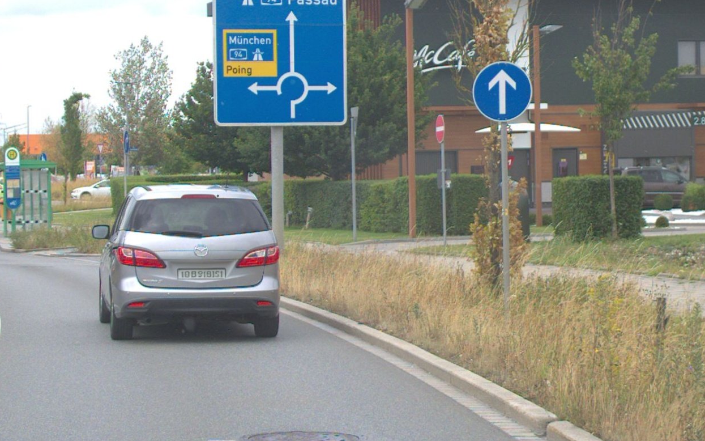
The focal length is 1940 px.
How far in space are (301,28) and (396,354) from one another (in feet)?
59.6

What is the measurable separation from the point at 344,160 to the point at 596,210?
1614 cm

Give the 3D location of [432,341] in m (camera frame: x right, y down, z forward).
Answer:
(0.75, 1.12, 18.05)

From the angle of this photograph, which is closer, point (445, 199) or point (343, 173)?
point (445, 199)

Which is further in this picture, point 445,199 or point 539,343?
point 445,199

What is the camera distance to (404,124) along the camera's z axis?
56297 mm

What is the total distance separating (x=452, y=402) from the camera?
14.1 metres

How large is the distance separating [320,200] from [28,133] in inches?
437

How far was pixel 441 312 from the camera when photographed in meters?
18.3

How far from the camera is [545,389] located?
13.9 meters

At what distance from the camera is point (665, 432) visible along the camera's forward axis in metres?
10.6

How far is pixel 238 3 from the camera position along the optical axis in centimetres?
3576

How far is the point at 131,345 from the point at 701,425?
9972mm

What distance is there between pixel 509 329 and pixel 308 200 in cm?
4360

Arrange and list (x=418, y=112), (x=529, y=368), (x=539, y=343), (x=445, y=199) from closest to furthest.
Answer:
(x=529, y=368) < (x=539, y=343) < (x=445, y=199) < (x=418, y=112)

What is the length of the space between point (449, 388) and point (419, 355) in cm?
237

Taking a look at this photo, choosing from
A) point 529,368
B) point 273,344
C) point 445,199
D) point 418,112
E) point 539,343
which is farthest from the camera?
point 418,112

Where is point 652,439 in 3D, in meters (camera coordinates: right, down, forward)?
(1.62, 1.18, 10.55)

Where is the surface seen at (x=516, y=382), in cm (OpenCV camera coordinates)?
(121, 119, 1434)

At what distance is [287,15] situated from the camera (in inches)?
1416

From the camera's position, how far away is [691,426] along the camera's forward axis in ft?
33.6

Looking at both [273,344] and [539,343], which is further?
[273,344]

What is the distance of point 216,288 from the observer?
750 inches
